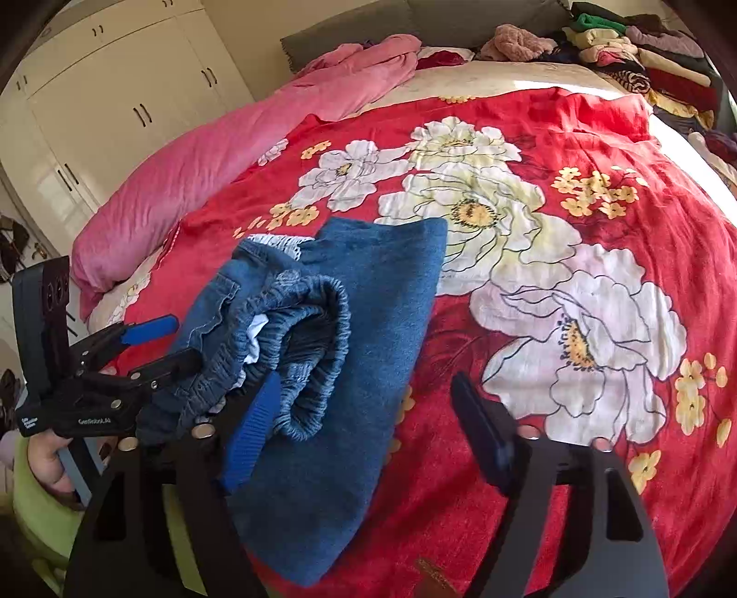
Of the two, the spot at pixel x=406, y=411 and the spot at pixel x=263, y=258, the one nearest the camera is the spot at pixel x=406, y=411.
Measured in 3D, the distance from the spot at pixel x=311, y=378 to the spot at pixel x=406, y=411 is 0.051 m.
The z-distance from the camera to the spot at pixel x=455, y=128 is 0.318 m.
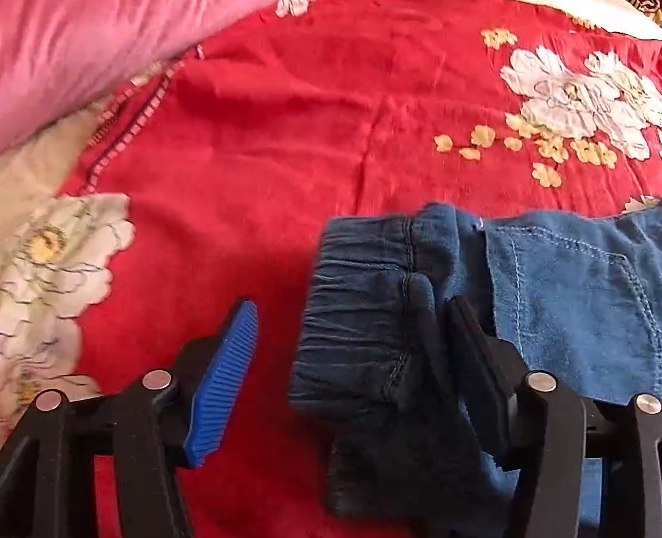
Of the two, the spot at pixel x=458, y=88 and the spot at pixel x=596, y=368, the one nearest the camera is the spot at pixel x=596, y=368.
Measured in 3D, the distance from the spot at pixel x=538, y=269 to the spot at pixel x=462, y=269 is 0.039 m.
The z-distance from the camera to the spot at pixel x=538, y=269 is 0.147 m.
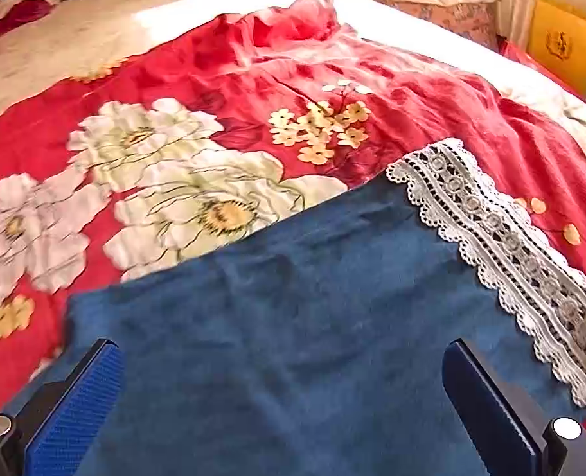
Of the two, the spot at pixel x=432, y=246 and the spot at pixel x=152, y=376, the one nearest the camera is the spot at pixel x=152, y=376.
Measured in 3D, the distance from the spot at pixel x=418, y=8 to the spot at pixel x=514, y=186 is 1.264 m.
The z-distance from the camera to the spot at pixel x=403, y=93 is 0.358 m.
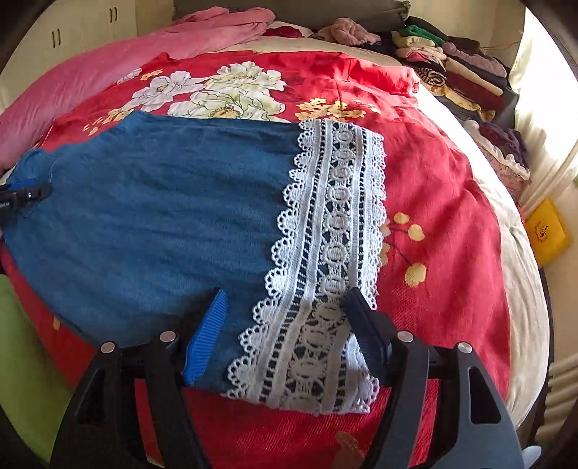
Of the two, the spot at pixel x=246, y=126 and the spot at pixel x=449, y=294, the one nearest the camera is the spot at pixel x=449, y=294.
Measured in 3D, the distance from the spot at pixel x=246, y=126 to the spot at pixel x=380, y=84 is 0.352 m.
The z-distance from the camera to the spot at pixel x=190, y=117 is 0.219 m.
